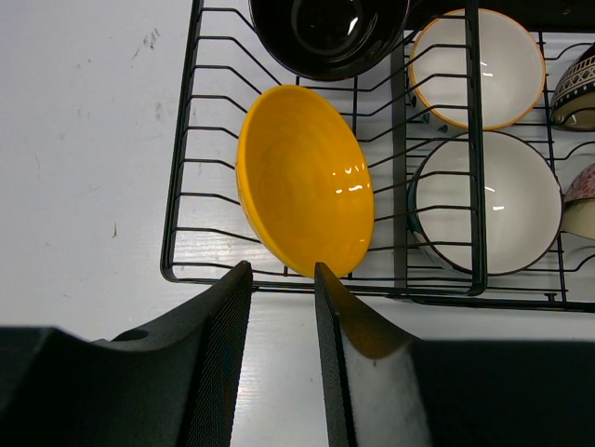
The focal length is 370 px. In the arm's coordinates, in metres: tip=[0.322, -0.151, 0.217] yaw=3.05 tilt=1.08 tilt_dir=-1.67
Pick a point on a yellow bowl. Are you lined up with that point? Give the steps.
Yellow bowl: pixel (302, 176)
Going straight down, the gripper lands at: (289, 285)
Gap right in the picture: about 0.010 m
Gap up in the picture: about 0.070 m
Picture right, in the arm's axes = (cos(yaw), sin(yaw)) = (cos(3.05), sin(3.05)) = (-0.996, 0.091)
Picture up, in the arm's axes = (-sin(yaw), cos(yaw)) = (-0.091, -0.996)
Move = gap right * picture right + gap up * picture up = 0.010 * (-0.996, 0.091) + 0.070 * (-0.091, -0.996) = (-0.016, -0.069) m
Target = tip + move = (0.322, -0.151) + (-0.016, -0.069) = (0.306, -0.220) m
Length of the move = sqrt((-0.016)^2 + (-0.069)^2) = 0.071 m
Lined up (within 0.02 m)? 0.071 >= 0.02, so no
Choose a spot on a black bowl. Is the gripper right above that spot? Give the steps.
Black bowl: pixel (323, 39)
Going straight down, the gripper lands at: (289, 285)
Gap right in the picture: about 0.026 m
Gap up in the picture: about 0.196 m
Picture right, in the arm's axes = (cos(yaw), sin(yaw)) = (cos(3.05), sin(3.05)) = (-0.996, 0.091)
Picture up, in the arm's axes = (-sin(yaw), cos(yaw)) = (-0.091, -0.996)
Move = gap right * picture right + gap up * picture up = 0.026 * (-0.996, 0.091) + 0.196 * (-0.091, -0.996) = (-0.044, -0.193) m
Target = tip + move = (0.322, -0.151) + (-0.044, -0.193) = (0.278, -0.344) m
Length of the move = sqrt((-0.044)^2 + (-0.193)^2) = 0.198 m
Lined up (within 0.02 m)? 0.198 >= 0.02, so no
